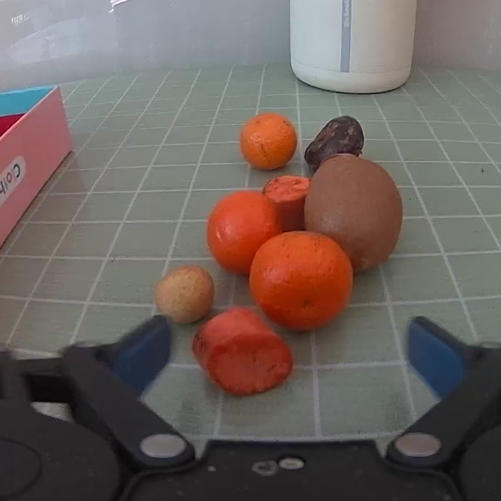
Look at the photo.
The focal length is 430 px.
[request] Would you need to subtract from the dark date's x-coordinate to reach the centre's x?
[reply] yes
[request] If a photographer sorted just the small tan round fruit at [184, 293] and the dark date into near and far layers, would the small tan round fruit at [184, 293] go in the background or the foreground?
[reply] the foreground
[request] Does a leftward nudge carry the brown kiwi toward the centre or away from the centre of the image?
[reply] toward the centre
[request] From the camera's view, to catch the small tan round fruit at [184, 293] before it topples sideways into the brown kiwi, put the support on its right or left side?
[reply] right
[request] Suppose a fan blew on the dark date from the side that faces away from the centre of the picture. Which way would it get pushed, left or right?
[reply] left
